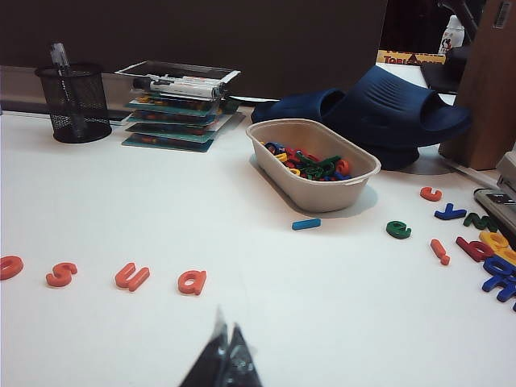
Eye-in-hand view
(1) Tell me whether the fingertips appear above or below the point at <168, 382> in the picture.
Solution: above
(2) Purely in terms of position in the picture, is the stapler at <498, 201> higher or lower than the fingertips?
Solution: higher
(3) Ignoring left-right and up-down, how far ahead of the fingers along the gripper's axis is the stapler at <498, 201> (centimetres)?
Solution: about 29.8 centimeters
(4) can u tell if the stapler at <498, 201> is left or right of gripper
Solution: right
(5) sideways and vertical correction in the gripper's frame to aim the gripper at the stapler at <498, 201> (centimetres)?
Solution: 27.4 centimeters to the right and 14.9 centimeters down
